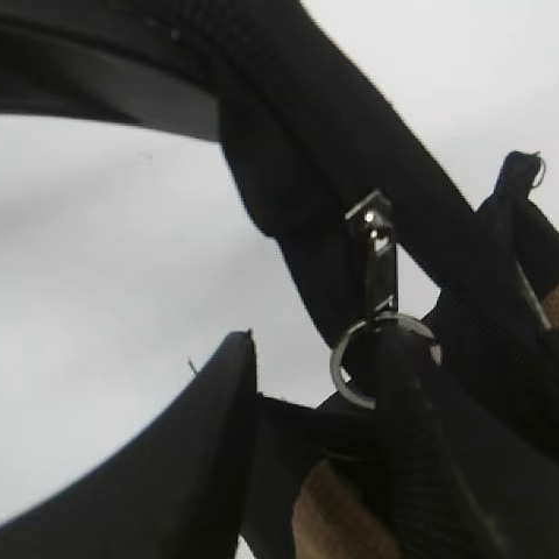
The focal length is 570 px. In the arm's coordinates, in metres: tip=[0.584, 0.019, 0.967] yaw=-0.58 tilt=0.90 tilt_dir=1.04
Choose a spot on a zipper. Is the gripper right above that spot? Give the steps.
Zipper: pixel (381, 262)
Spot straight below the gripper: (338, 482)
Error right in the picture ≈ 0.013 m
Error up in the picture ≈ 0.015 m
Picture right, in the arm's axes = (cos(yaw), sin(yaw)) = (cos(-0.58), sin(-0.58)) = (0.836, -0.548)
Picture up, in the arm's axes = (-sin(yaw), cos(yaw)) = (0.548, 0.836)
Move = error right × picture right + error up × picture up = 0.013 × (0.836, -0.548) + 0.015 × (0.548, 0.836) = (0.019, 0.005) m
Goal = tip + move = (0.584, 0.019) + (0.019, 0.005) = (0.603, 0.024) m
Length of the move = √(0.019² + 0.005²) = 0.01965 m
Lined up (within 0.02 m)? 0.01965 < 0.02, so yes
